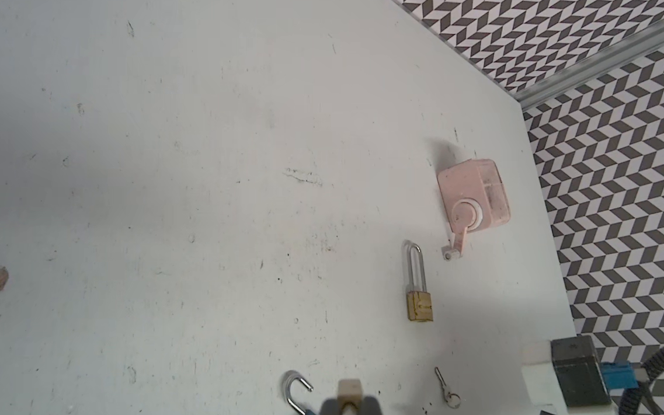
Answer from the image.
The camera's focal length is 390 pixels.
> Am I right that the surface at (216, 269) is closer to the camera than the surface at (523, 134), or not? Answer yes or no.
Yes
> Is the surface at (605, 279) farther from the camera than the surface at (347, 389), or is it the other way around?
surface at (605, 279)
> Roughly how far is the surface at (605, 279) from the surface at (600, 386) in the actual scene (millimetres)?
590
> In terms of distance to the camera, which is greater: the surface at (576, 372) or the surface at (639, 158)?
surface at (639, 158)
